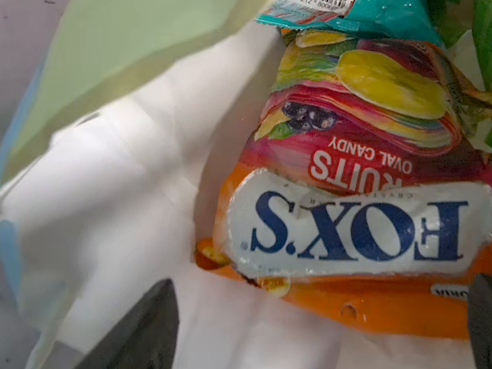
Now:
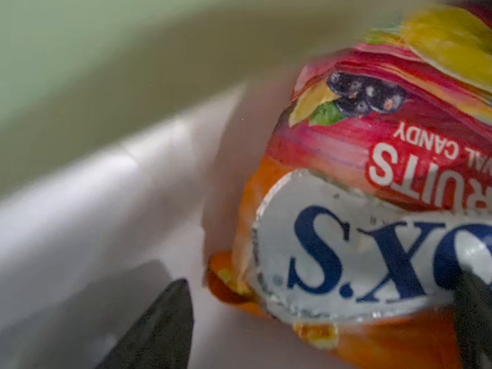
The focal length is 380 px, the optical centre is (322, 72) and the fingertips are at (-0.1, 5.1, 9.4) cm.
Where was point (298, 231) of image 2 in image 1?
[258, 208]
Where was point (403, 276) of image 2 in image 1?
[329, 237]
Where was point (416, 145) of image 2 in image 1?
[344, 152]
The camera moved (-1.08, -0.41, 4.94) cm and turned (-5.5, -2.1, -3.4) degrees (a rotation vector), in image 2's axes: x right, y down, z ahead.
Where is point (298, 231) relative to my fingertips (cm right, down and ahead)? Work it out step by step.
Match in image 1: (258, 208)
Lens distortion: small
Without the rotation = (258, 208) rotated by (5.5, 2.1, 3.4) degrees = (267, 164)
Shift in y = 164 - 231 = -67 px
Pixels from centre = 164 - 72 = 92 px
Depth = (focal length · move down - pixels from centre · move ahead) / shift = (380 · (-0.41) - 92 · 4.94) / (-67) = (-155.8 - 454.48) / (-67) = -610.28 / (-67) = 9.1 cm
Right of the camera ≈ -0.6 cm
Down from the camera ≈ 3.5 cm
From the fingertips = (right, down, depth) - fingertips = (-0.6, 3.5, 9.1) - (-0.1, 5.1, 9.4) = (-0.5, -1.6, -0.3) cm
If I closed now, would that point be between the fingertips? maybe
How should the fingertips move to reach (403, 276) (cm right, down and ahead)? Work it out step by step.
Match in image 1: (329, 237)
Lens distortion: small
Without the rotation = (329, 237) rotated by (5.5, 2.1, 3.4) degrees = (334, 196)
Shift in y = 196 - 276 = -80 px
Pixels from centre = 196 - 72 = 124 px
Depth = (focal length · move down - pixels from centre · move ahead) / shift = (380 · (-0.41) - 124 · 4.94) / (-80) = (-155.8 - 612.56) / (-80) = -768.36 / (-80) = 9.6 cm
Right of the camera ≈ 2.1 cm
Down from the camera ≈ 4.8 cm
From the fingertips = (right, down, depth) - fingertips = (2.1, 4.8, 9.6) - (-0.1, 5.1, 9.4) = (2.2, -0.3, 0.2) cm
If I closed now, would that point be between the fingertips? maybe
